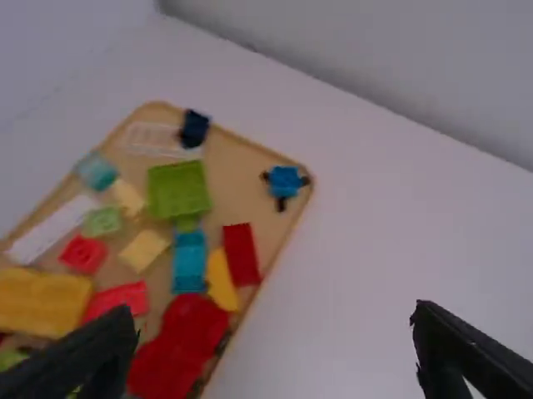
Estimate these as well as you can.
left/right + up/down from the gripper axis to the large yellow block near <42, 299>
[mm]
left by 220; down by 144
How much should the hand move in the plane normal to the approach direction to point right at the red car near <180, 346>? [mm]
left by 83; down by 168
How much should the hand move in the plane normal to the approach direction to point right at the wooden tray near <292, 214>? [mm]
right by 22; down by 110
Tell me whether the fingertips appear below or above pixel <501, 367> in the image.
above
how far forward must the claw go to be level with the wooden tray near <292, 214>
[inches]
10.7
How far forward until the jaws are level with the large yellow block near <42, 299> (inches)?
6.4
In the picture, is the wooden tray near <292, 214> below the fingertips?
no
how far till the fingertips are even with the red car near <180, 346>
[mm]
131
